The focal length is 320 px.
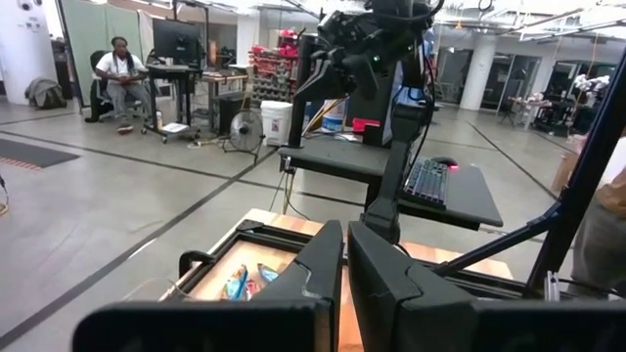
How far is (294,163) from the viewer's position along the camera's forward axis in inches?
45.63

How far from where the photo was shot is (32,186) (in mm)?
2774

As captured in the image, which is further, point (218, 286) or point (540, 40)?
point (540, 40)

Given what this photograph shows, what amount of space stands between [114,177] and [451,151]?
4119mm

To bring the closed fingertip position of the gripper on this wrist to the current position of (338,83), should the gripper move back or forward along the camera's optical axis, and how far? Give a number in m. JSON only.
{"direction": "forward", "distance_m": 0.365}

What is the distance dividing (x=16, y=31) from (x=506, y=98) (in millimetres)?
7229

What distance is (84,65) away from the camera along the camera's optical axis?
4.139 metres

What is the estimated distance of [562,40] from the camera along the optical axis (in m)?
4.593

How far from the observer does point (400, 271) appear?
0.228 ft

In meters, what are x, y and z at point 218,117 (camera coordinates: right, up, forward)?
(-1.298, 0.824, 4.241)

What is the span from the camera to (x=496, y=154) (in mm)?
4496

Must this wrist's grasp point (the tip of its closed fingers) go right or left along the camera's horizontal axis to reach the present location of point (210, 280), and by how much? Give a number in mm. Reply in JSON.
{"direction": "left", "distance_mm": 240}

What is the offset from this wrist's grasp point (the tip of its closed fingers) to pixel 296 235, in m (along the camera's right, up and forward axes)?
(-0.062, -0.135, 0.767)

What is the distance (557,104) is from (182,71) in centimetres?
553.4

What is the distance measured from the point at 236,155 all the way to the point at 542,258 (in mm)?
3671

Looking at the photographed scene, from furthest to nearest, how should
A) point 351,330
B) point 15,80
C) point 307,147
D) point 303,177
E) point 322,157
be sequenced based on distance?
point 15,80
point 303,177
point 307,147
point 322,157
point 351,330

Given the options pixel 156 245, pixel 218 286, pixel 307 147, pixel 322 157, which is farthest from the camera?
pixel 156 245

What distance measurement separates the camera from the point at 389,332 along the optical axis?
6.3 cm

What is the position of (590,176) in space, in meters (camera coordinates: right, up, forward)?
(0.503, 0.005, 0.575)

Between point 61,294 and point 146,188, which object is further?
point 146,188

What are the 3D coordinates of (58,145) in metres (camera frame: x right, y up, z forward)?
(-3.053, 0.406, 3.721)

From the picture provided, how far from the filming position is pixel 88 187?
2.879 metres

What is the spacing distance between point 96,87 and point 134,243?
10.502ft

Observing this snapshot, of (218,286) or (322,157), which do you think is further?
(322,157)

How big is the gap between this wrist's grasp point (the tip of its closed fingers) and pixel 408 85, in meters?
0.645

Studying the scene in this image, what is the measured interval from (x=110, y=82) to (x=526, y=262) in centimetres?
508.5

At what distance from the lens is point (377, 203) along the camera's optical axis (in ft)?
2.453
